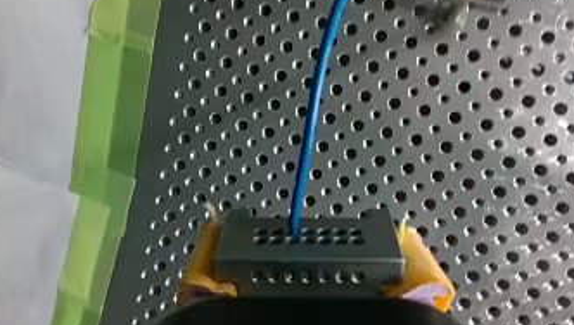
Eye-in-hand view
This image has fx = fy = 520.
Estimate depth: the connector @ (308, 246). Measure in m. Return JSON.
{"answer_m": 0.113}
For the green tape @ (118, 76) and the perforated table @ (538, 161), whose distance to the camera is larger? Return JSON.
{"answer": "green tape"}
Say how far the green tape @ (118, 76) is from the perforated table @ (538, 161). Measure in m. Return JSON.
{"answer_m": 0.296}
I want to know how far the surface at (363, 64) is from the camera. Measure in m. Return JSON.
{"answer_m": 0.347}
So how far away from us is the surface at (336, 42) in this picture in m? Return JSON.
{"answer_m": 0.352}
